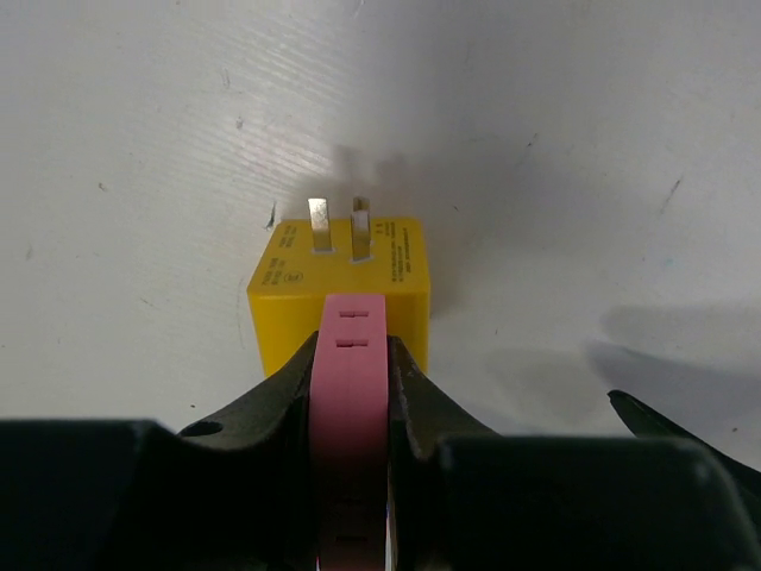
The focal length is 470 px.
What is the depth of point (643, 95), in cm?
16.8
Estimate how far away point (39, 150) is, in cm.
18.1
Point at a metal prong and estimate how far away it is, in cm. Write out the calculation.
Pixel: (318, 205)
Edges: (317, 199), (322, 251)
Apparent size = sqrt((322 - 317)^2 + (251 - 199)^2) = 52 px
Actual size ≈ 1.9 cm
Distance from the camera = focal length * actual size / apparent size = 470 * 1.9 / 52 = 17.2 cm
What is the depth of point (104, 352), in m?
0.234
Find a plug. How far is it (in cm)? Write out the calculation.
Pixel: (318, 256)
Edges: (247, 288), (429, 284)
Apparent size = sqrt((429 - 247)^2 + (288 - 284)^2) = 182 px
Actual size ≈ 5.9 cm
Distance from the camera = focal length * actual size / apparent size = 470 * 5.9 / 182 = 15.2 cm
